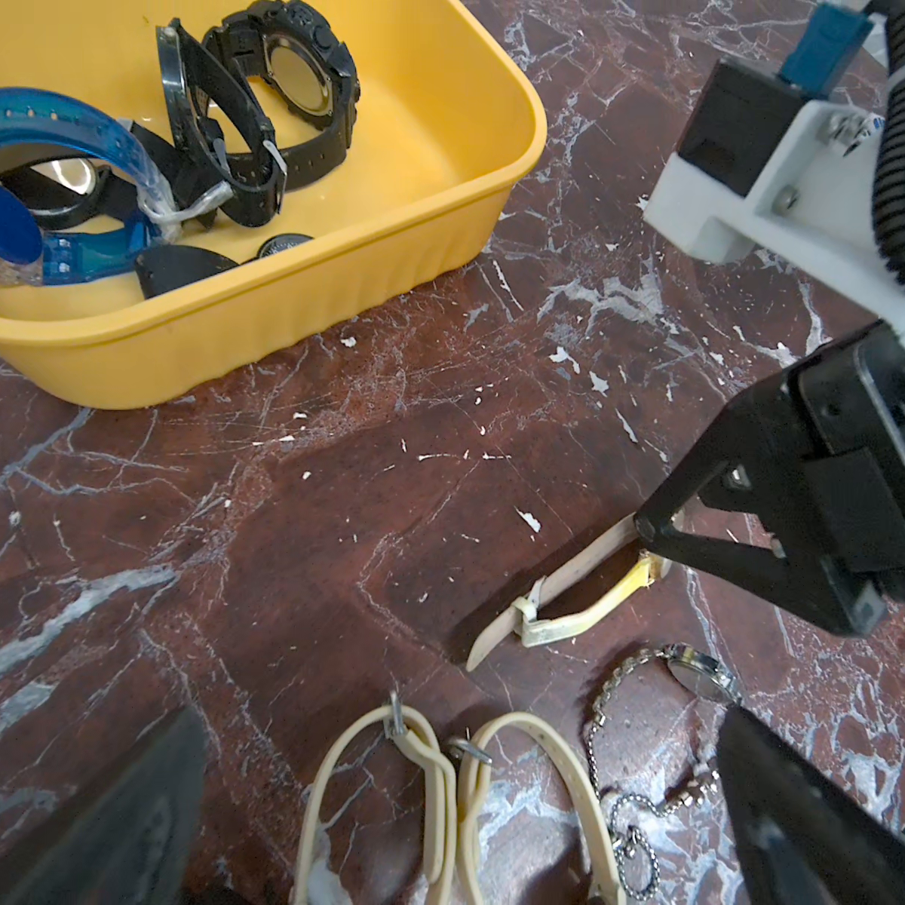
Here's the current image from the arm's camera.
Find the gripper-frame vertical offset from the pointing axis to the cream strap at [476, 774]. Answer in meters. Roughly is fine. down: 0.08 m
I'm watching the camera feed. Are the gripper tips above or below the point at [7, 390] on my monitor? below
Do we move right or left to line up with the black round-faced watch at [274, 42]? left
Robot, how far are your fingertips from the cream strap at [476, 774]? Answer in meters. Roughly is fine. 0.09 m
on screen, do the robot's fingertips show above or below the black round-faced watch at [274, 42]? below
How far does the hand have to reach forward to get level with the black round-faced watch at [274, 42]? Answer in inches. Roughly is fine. 9 in
